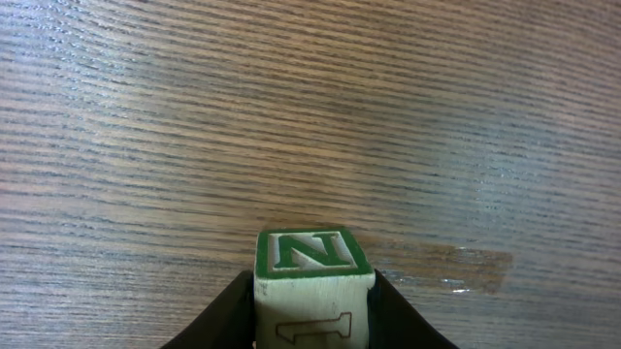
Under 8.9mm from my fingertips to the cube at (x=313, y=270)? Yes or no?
No
